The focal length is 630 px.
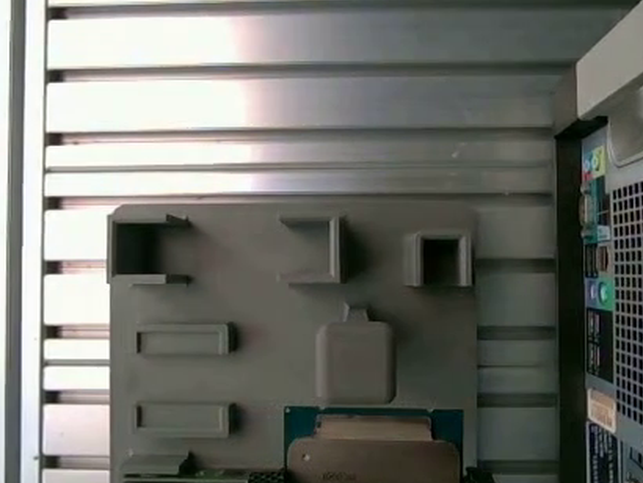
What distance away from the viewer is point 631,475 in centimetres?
32.5

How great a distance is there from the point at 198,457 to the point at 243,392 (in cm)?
4.7

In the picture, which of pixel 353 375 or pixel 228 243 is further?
pixel 228 243

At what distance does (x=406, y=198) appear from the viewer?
0.375 metres

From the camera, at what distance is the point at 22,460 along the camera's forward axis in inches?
15.08

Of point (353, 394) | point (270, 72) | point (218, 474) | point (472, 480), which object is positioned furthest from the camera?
point (270, 72)

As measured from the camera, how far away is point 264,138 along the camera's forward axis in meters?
0.382

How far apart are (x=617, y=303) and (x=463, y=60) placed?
169 mm

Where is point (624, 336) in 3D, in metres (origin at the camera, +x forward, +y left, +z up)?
(0.294, -0.146, -0.046)

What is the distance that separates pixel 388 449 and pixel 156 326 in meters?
0.238

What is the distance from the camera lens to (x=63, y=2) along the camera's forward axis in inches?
15.58

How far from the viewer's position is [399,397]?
36.2cm

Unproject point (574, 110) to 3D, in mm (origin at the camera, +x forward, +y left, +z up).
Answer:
(320, -131, 68)

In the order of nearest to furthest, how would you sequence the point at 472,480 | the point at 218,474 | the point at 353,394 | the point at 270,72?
the point at 472,480 < the point at 353,394 < the point at 218,474 < the point at 270,72

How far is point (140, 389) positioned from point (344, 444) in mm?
249

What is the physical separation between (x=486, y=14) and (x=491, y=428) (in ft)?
0.816

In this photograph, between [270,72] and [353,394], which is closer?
[353,394]

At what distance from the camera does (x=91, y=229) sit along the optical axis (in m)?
0.387

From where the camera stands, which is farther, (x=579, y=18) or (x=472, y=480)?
(x=579, y=18)

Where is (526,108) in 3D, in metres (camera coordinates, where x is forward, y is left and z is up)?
(0.372, -0.123, 0.080)

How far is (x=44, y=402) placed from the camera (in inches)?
15.21

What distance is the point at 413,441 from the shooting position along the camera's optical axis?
0.501ft

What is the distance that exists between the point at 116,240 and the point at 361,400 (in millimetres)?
180
